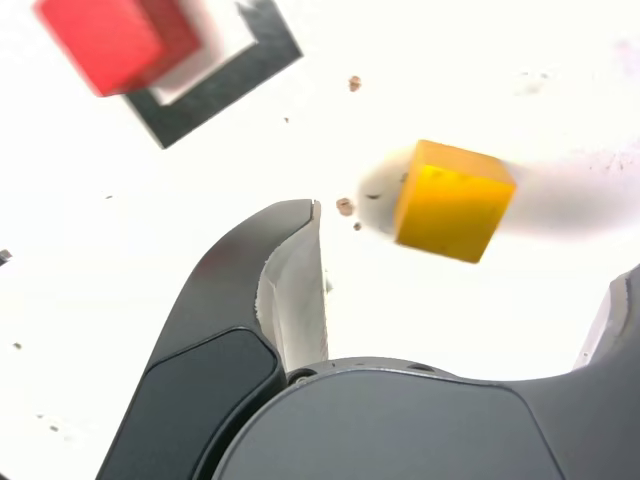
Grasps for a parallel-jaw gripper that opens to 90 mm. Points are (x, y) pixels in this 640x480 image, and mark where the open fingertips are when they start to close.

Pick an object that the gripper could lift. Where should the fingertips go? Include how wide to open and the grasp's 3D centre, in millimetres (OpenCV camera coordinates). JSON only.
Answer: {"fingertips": [[370, 234], [540, 149]], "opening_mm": 90, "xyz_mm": [65, -22, 194]}

